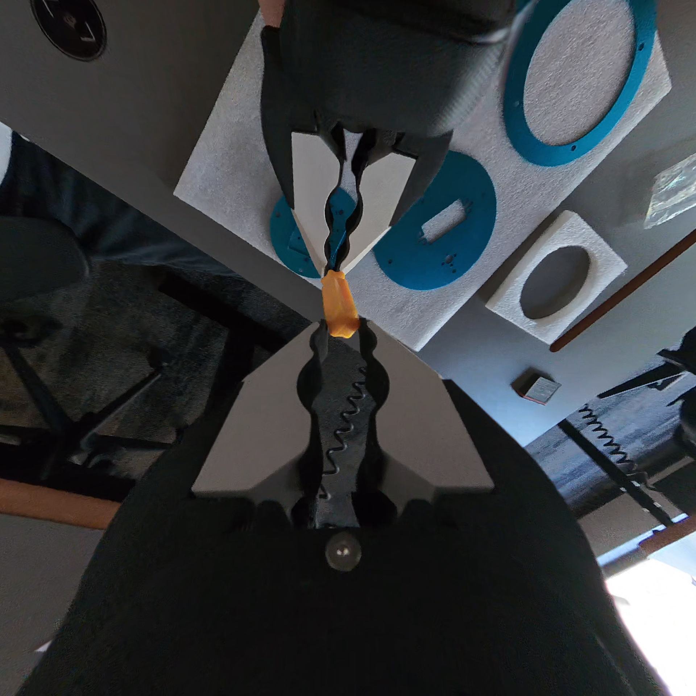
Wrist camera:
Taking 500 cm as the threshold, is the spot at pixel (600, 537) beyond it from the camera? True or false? false
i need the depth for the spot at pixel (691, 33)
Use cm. Around 23.0 cm.
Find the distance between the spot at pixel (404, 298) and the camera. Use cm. Maybe 30.9 cm.
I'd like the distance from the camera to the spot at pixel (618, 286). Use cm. Around 35.9 cm.
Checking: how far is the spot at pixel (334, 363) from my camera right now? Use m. Roughly 1.219 m.
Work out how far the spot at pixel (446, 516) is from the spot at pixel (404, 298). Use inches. Around 10.5 in.
